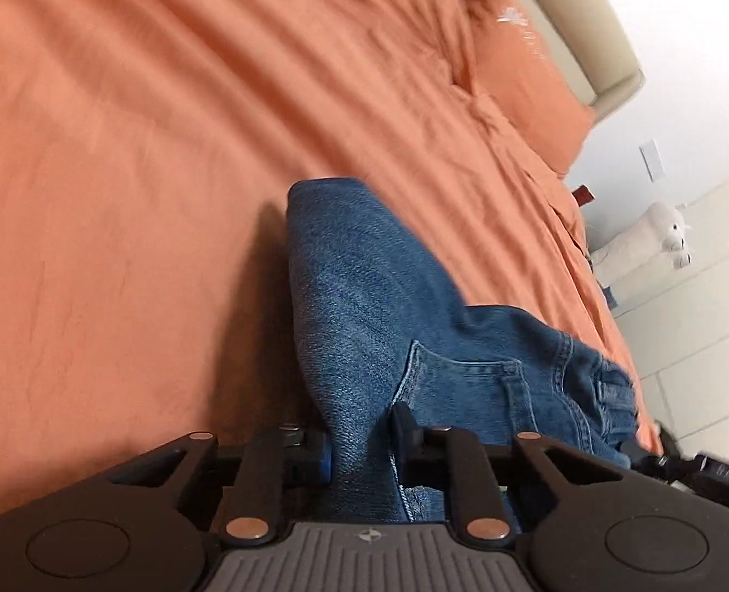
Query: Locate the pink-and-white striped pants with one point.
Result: Can't see any pink-and-white striped pants.
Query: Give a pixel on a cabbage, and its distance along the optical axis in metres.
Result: Not visible.
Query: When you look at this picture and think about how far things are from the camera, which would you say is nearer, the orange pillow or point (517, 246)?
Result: Point (517, 246).
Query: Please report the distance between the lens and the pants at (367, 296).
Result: 0.161 metres.
